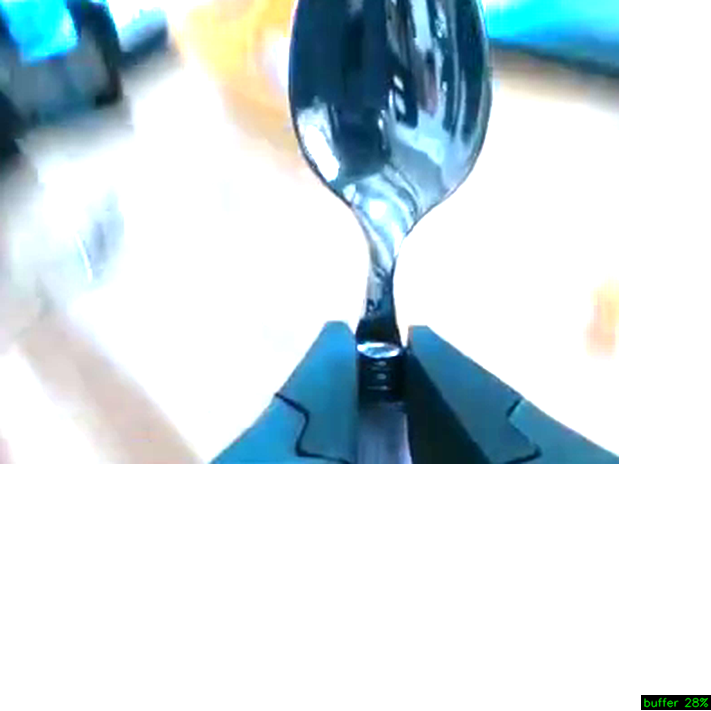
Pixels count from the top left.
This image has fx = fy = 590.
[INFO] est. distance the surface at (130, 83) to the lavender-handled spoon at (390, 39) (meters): 0.497
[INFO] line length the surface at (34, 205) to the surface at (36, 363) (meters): 0.162
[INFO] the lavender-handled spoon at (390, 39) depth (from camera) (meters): 0.102
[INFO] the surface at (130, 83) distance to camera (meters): 0.554
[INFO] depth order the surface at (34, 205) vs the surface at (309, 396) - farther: surface at (34, 205)
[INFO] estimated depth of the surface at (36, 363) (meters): 0.340
